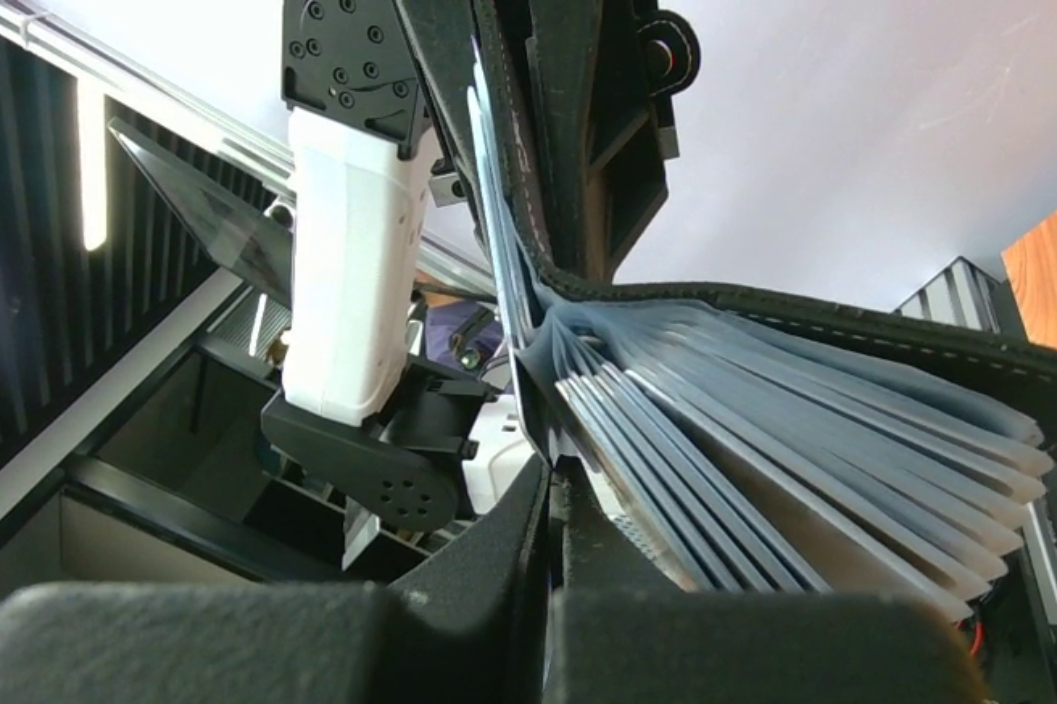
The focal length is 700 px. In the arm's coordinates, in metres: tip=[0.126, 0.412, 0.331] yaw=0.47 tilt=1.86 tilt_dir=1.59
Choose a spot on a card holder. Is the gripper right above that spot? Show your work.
Card holder: pixel (940, 364)
Where the gripper would land: below the picture
Offset right in the picture ≈ 0.062 m
Offset up in the picture ≈ -0.045 m (measured parallel to the ground, though from here the point appears above the landing spot)
Picture right, in the arm's axes = (cos(yaw), sin(yaw)) = (cos(0.47), sin(0.47)) = (0.892, 0.453)
Picture up, in the arm's axes = (-sin(yaw), cos(yaw)) = (-0.453, 0.892)
Move = offset right · picture right + offset up · picture up = 0.062 · (0.892, 0.453) + (-0.045) · (-0.453, 0.892) = (0.076, -0.012) m
Target = tip + move = (0.126, 0.412) + (0.076, -0.012) = (0.202, 0.400) m
Length of the move = √(0.076² + (-0.012)²) = 0.077 m
Lined up (within 0.02 m)? 0.077 ≥ 0.02, so no
